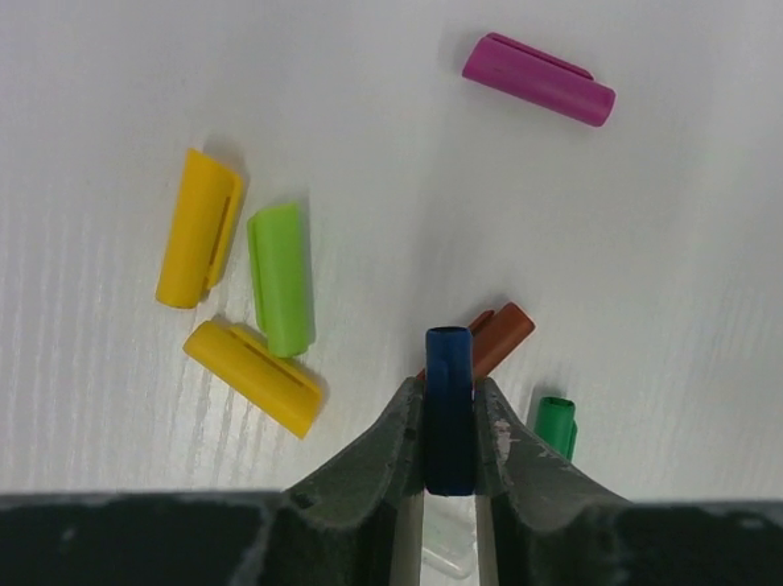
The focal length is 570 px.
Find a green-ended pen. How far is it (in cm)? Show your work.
Pixel: (275, 243)
Edge pixels: (272, 207), (285, 356)
Size in the image = sqrt((285 - 272)**2 + (356 - 207)**2) = 150 px
Physical size ~ 4.1 cm
Distance = focal length * physical size / size in the image = 570 * 4.1 / 150 = 15.6 cm
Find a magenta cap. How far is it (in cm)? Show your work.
Pixel: (509, 66)
Edge pixels: (473, 52), (612, 107)
Size in the image = sqrt((612 - 473)**2 + (107 - 52)**2) = 149 px
Physical size ~ 4.0 cm
Distance = focal length * physical size / size in the image = 570 * 4.0 / 149 = 15.3 cm
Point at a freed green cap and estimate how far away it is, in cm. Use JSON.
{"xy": [555, 428], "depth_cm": 17.1}
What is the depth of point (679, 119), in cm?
16.6
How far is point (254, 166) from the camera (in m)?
0.156
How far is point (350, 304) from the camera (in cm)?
16.6
